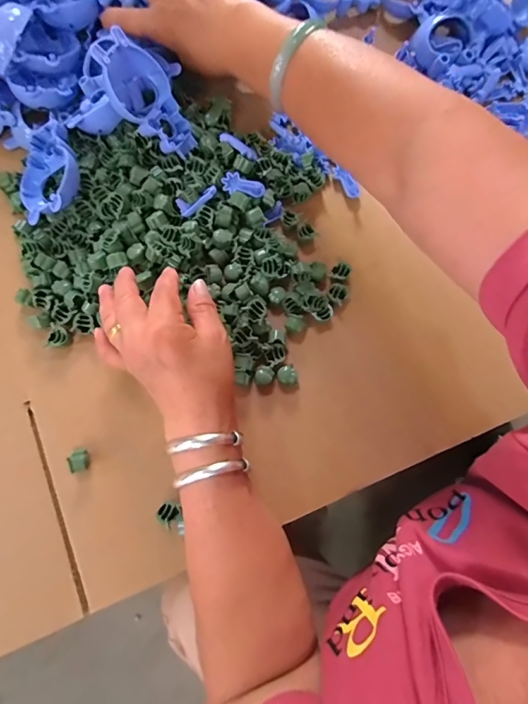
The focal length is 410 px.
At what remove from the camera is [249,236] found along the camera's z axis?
0.377 m

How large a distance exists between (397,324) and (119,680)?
779 mm

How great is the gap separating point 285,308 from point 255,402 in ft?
0.293

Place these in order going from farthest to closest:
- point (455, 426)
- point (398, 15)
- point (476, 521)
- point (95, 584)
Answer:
point (398, 15) → point (455, 426) → point (95, 584) → point (476, 521)

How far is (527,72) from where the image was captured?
0.443 meters

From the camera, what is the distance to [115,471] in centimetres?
34.6

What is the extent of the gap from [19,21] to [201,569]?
49.2 cm

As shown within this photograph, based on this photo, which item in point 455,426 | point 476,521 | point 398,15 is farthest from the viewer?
point 398,15

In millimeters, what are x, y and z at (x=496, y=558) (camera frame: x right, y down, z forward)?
(127, 113, 224)

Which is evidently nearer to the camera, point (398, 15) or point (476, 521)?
point (476, 521)

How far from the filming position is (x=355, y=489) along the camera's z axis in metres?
0.339

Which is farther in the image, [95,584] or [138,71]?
[138,71]

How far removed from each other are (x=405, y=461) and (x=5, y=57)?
0.503 metres

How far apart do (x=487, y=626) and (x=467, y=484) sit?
123mm

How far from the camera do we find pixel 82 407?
1.162ft

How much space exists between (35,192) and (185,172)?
137 millimetres

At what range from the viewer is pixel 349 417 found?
357mm

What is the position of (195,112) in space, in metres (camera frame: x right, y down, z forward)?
(-0.067, -0.236, 0.402)

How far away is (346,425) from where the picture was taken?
0.355 metres

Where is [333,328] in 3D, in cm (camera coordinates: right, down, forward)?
(6.4, -2.2, 37.5)

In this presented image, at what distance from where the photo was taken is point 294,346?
0.370 m

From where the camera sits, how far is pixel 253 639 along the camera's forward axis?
26.7 centimetres
